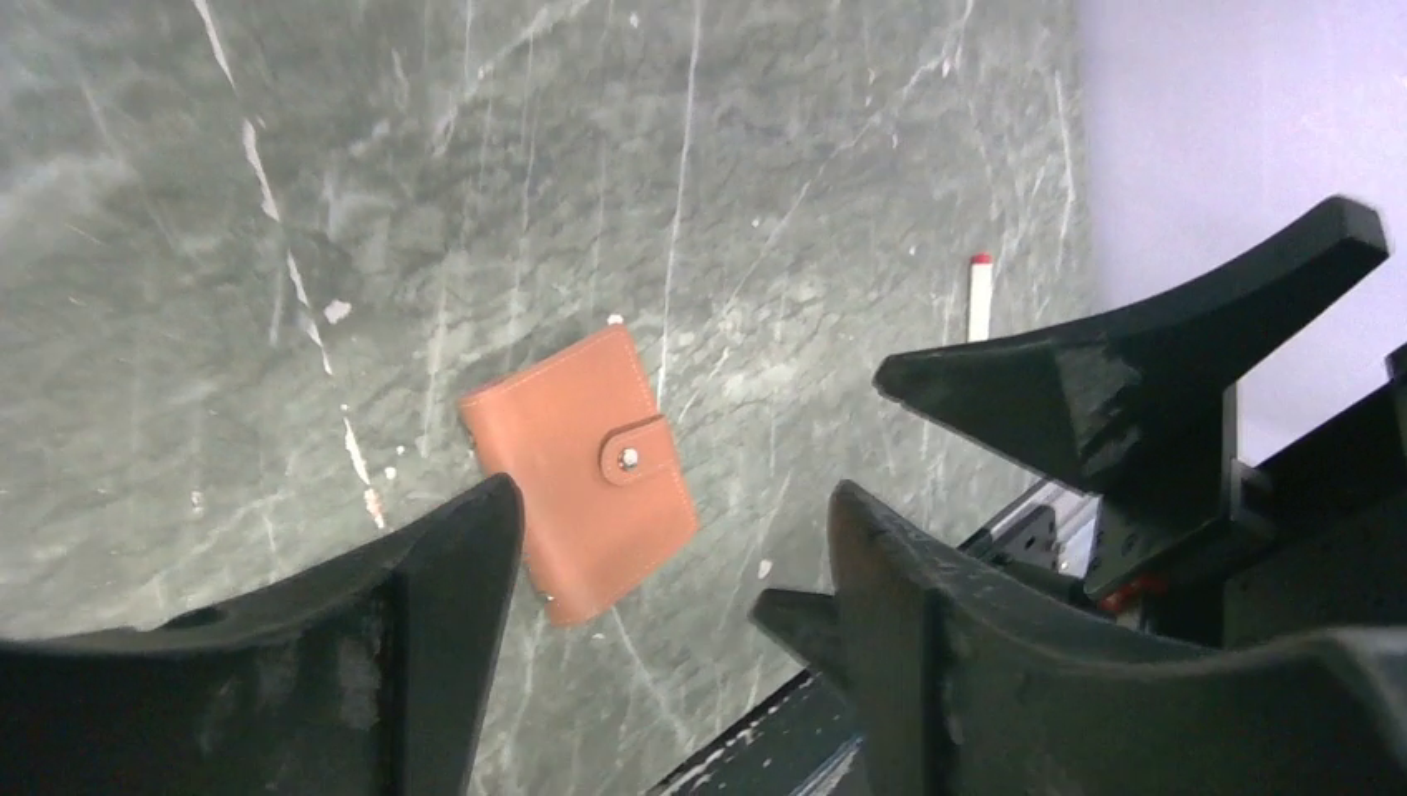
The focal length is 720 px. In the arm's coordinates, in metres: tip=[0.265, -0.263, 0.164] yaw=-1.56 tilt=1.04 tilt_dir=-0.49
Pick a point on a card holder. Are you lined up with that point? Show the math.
Card holder: at (569, 427)
Spot straight below the gripper: (427, 436)
Offset right in the image ≈ 0.049 m
Offset up in the image ≈ 0.003 m
Image right, in the arm's axes = (cos(yaw), sin(yaw)) = (cos(-1.56), sin(-1.56)) = (0.011, -1.000)
Image up, in the arm's axes = (-sin(yaw), cos(yaw)) = (1.000, 0.011)
Move = offset right · image right + offset up · image up = 0.049 · (0.011, -1.000) + 0.003 · (1.000, 0.011) = (0.004, -0.049) m
Goal = tip + move = (0.265, -0.263) + (0.004, -0.049) = (0.269, -0.312) m
Length of the move = √(0.004² + (-0.049)²) = 0.049 m
Lined up (within 0.02 m)? 0.049 ≥ 0.02, so no
